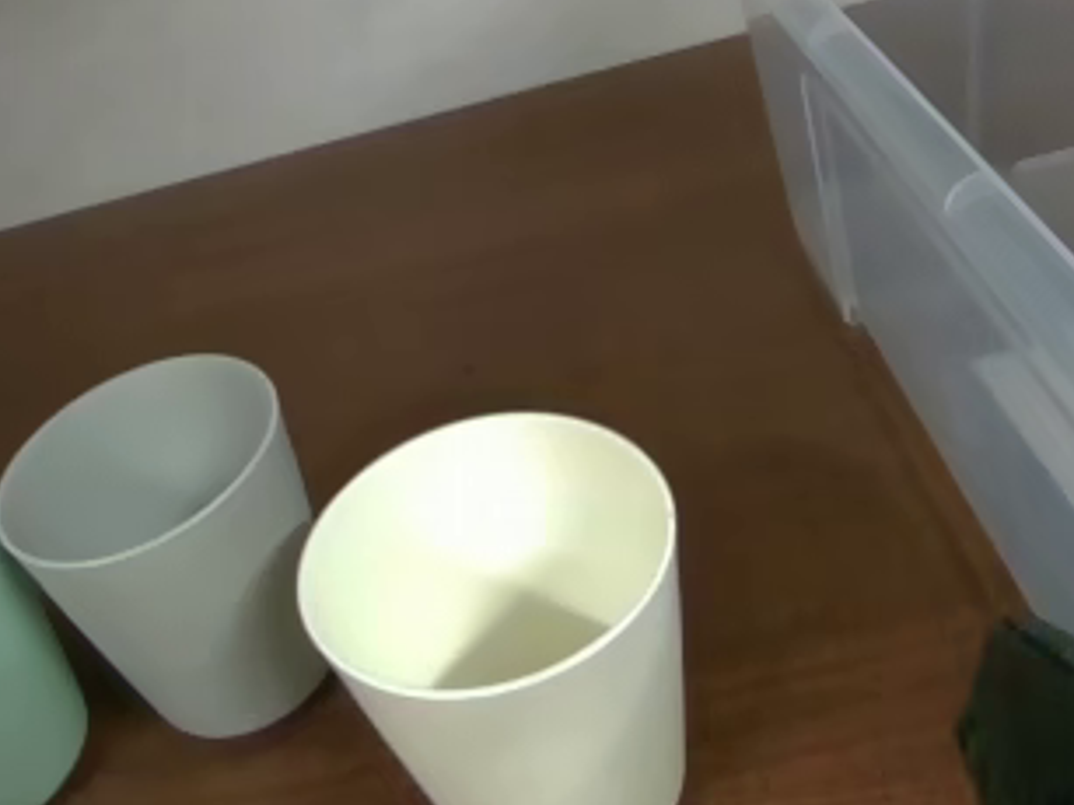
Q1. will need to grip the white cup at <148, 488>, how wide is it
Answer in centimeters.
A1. Roughly 6.8 centimeters

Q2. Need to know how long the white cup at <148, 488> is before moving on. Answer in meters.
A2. Roughly 0.101 meters

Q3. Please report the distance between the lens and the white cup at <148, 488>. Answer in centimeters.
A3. Roughly 33.2 centimeters

